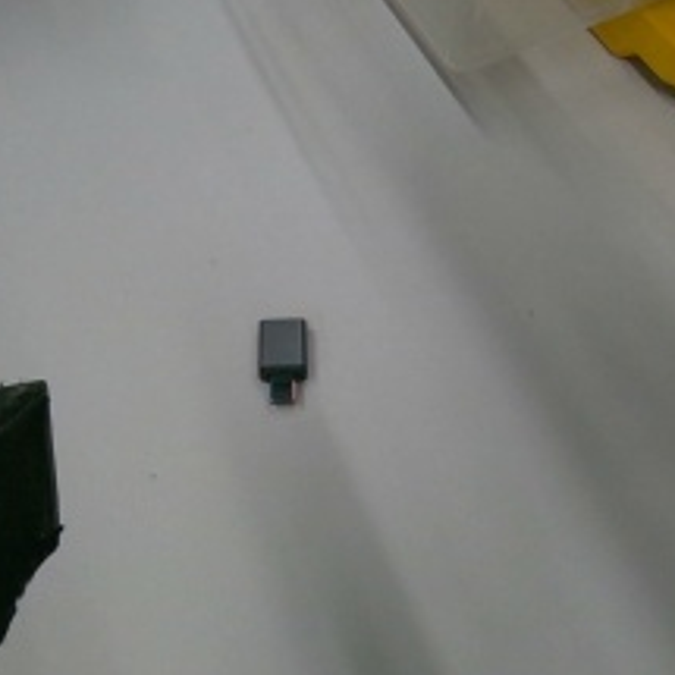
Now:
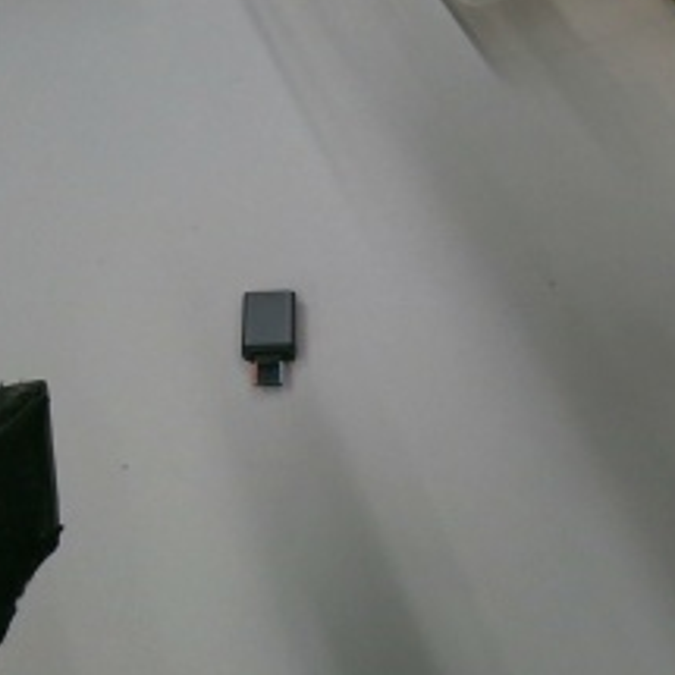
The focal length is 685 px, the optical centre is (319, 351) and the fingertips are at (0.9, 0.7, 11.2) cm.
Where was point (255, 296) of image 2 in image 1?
[270, 324]
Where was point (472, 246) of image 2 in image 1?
[461, 281]
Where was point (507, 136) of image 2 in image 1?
[490, 184]
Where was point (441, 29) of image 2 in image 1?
[429, 88]
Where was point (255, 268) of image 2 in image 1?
[267, 297]
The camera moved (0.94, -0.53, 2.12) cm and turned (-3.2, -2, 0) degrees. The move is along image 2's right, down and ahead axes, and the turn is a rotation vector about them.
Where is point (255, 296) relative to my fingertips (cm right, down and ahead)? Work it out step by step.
Same point in image 1: (270, 324)
Lens distortion: small
Without the rotation = (270, 324) rotated by (3.2, 2, 0) degrees = (294, 286)
Shift in x = 294 - 255 = 39 px
Pixels from centre = 294 - 319 = -25 px
Depth = (focal length × move right - pixels from centre × move ahead) / shift = (685 × 0.94 - (-25) × 2.12) / 39 = (643.9 - (-53)) / 39 = 696.9 / 39 = 17.9 cm
Right of the camera = (x - centre x) × depth / focal length = (255 - 319) × 17.9 / 685 = -1.7 cm
Down from the camera = (y - centre y) × depth / focal length = (296 - 351) × 17.9 / 685 = -1.4 cm
Offset = (right, down, depth) - fingertips = (-1.7, -1.4, 17.9) - (0.9, 0.7, 11.2) = (-2.6, -2.1, 6.7) cm
Between the fingers? no
